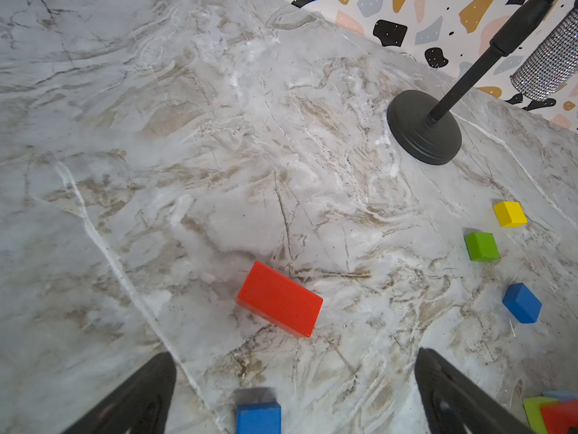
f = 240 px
[request] What is the depth gap between the gripper fingertips and the blue cube @ (521,302), along the approach direction only? No need to be exact.
[reply] 14 cm.
[request] Which one's closer to my fingers, the green cube @ (480,243) or the red block @ (271,296)?
[reply] The red block.
[request] How big is the gap between the gripper tips and the yellow cube @ (509,211)? No need to be exact.
[reply] 37 cm.
[request] Is the blue cube @ (521,302) to your left, gripper-wise? True or false?
[reply] False.
